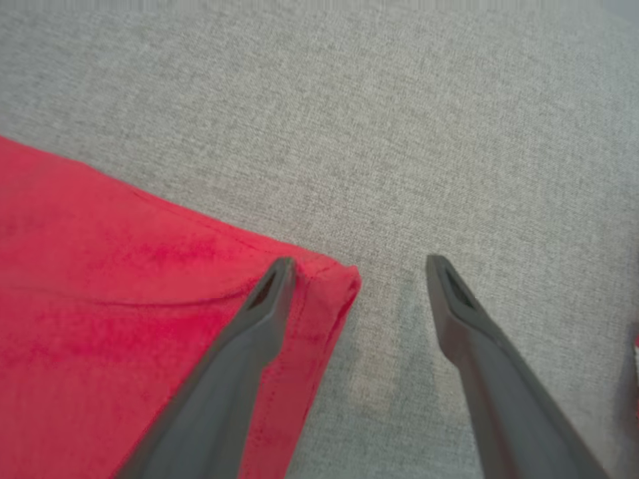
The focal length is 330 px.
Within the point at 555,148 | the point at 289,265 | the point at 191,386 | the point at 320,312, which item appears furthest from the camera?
the point at 555,148

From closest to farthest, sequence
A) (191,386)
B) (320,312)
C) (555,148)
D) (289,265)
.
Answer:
(191,386), (289,265), (320,312), (555,148)

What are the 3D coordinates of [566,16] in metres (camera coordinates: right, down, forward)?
(0.147, -0.134, 0.179)

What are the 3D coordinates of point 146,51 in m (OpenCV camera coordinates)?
(-0.069, -0.075, 0.134)

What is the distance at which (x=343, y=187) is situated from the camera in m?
0.133

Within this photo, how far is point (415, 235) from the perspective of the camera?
0.439 ft

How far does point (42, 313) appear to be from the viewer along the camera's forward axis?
0.369 ft

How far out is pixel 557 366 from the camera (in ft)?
0.438

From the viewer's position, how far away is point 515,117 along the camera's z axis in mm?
152

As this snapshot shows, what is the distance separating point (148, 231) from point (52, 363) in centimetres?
5.2

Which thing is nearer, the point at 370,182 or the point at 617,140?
the point at 370,182

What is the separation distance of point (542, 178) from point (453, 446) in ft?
0.409

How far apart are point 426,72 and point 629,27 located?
16.4 cm

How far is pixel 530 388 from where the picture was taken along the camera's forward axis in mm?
60

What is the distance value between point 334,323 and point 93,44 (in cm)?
14.3

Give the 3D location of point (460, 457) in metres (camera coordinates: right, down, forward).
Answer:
(0.055, 0.086, 0.124)

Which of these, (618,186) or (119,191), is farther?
(618,186)

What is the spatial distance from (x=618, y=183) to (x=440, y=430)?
0.151m

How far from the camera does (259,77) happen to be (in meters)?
0.137

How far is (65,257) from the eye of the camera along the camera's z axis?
4.44 inches

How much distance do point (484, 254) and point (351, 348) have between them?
7.0cm

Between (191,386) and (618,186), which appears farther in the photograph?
(618,186)

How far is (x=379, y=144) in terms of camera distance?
0.455 ft
